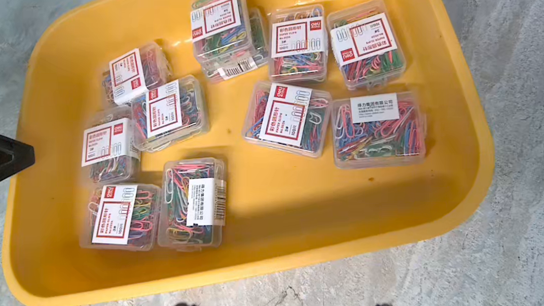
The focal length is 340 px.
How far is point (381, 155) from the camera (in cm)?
26.6
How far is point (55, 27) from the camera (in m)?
0.335
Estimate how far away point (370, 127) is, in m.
0.273
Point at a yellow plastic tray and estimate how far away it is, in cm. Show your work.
Pixel: (310, 213)
Opposite edges: (9, 197), (460, 51)
Size in the image = sqrt((460 - 9)**2 + (197 - 51)**2) = 474 px
Physical size ~ 36.0 cm
Depth = focal length * physical size / size in the image = 340 * 36.0 / 474 = 25.8 cm
